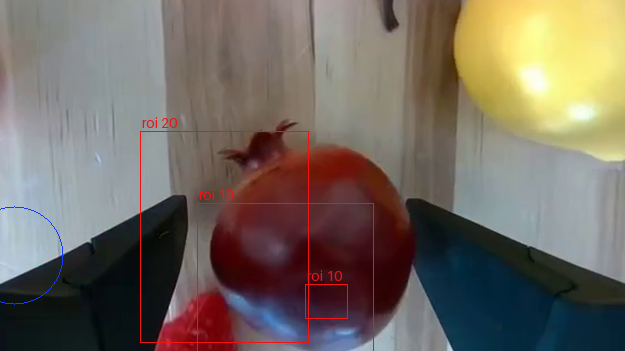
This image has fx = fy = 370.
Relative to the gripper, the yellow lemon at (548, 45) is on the right.
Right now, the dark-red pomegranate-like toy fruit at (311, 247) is 3.6 cm from the gripper tips.
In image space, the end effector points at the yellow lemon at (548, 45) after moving up.
